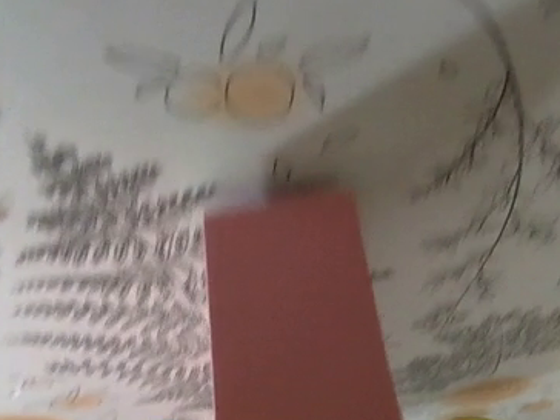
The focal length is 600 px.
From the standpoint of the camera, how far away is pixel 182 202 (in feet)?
0.38

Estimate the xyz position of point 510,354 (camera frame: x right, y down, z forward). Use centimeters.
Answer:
(8.5, 5.4, 21.7)

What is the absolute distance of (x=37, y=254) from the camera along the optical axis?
0.413 ft

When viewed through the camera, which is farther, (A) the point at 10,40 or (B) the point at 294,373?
(B) the point at 294,373

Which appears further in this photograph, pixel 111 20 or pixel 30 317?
pixel 30 317

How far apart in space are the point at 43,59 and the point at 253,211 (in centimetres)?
4.6

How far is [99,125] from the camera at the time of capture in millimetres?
96

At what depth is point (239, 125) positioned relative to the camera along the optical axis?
100mm

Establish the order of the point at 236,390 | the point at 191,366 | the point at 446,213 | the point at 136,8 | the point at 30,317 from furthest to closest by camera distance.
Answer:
the point at 191,366 > the point at 30,317 > the point at 446,213 > the point at 236,390 > the point at 136,8

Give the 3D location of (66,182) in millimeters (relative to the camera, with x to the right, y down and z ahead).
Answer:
(-38, -5, 107)

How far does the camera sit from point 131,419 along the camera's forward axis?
22.9 centimetres

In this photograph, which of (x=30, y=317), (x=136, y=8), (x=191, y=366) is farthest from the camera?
(x=191, y=366)

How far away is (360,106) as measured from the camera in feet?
0.33

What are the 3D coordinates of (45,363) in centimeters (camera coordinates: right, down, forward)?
(-6.8, 4.5, 17.5)

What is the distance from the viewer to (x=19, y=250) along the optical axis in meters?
0.12

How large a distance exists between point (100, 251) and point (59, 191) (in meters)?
0.02

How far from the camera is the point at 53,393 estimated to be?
0.20m

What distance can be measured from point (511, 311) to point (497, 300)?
0.01 meters

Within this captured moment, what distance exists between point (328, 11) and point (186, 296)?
0.09 metres

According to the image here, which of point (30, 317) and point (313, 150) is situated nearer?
point (313, 150)

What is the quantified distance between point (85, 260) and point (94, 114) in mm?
46

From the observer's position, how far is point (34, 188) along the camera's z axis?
10.8 centimetres

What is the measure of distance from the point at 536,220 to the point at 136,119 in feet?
0.30
